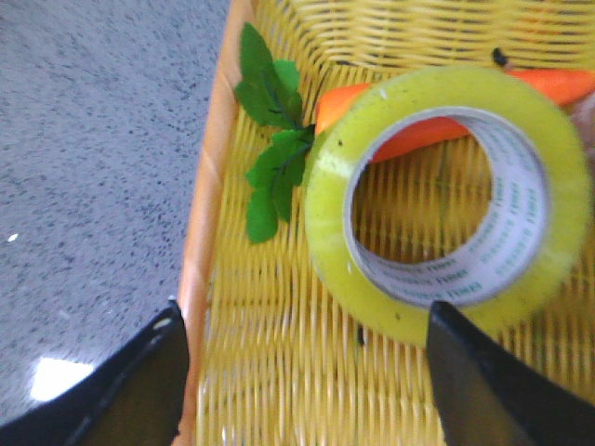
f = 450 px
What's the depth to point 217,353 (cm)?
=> 20.0 centimetres
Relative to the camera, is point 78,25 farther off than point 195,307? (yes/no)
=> Yes
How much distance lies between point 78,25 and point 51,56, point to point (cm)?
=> 2.7 centimetres
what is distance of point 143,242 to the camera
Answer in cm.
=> 26.9 centimetres
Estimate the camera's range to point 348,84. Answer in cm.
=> 25.8 centimetres
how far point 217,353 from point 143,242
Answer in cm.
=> 9.9 centimetres
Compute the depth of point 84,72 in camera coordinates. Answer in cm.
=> 29.9 centimetres
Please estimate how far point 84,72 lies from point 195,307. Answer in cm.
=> 19.5 centimetres
